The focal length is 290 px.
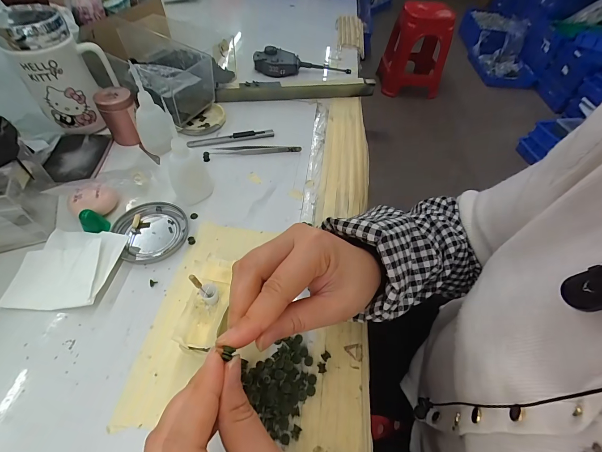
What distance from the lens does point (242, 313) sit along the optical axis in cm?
17.1

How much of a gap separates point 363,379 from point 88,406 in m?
0.223

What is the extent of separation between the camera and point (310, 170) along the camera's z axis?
1.329ft

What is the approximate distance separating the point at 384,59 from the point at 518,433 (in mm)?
2367

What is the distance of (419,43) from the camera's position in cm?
209.0

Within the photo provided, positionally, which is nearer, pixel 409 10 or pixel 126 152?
pixel 126 152

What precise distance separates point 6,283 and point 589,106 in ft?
8.321

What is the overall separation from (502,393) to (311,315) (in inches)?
5.41

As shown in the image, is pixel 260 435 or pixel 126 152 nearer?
pixel 260 435

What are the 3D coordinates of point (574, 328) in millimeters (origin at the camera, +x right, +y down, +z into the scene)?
(158, 59, 167)

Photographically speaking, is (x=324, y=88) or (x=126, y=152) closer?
(x=126, y=152)

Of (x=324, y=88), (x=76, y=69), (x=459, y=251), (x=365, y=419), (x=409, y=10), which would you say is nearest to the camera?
(x=365, y=419)

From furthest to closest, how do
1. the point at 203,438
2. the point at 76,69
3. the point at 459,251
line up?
the point at 76,69 → the point at 459,251 → the point at 203,438

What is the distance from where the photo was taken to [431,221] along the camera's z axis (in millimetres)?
307

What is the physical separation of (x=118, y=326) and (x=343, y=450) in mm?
220

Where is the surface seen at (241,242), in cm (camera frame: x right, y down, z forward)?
(-6.8, 1.9, 32.9)

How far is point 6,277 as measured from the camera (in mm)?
285

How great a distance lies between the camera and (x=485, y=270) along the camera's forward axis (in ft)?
0.842

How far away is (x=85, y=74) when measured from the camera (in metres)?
0.389

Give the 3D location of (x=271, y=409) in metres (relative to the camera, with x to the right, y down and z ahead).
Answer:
(-0.023, 0.145, 0.229)

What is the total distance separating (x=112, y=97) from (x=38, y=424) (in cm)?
35.5

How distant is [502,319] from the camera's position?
21.0cm

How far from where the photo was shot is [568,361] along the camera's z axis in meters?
0.165
